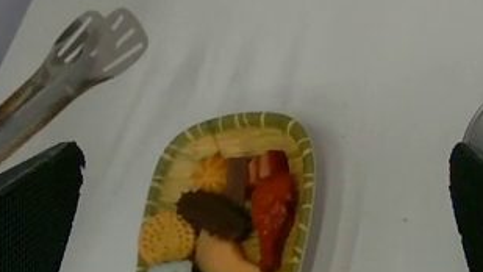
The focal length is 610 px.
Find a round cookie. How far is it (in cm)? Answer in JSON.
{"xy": [168, 236], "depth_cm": 50.7}
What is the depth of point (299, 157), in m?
0.478
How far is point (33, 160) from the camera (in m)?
0.128
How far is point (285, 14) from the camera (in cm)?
59.8
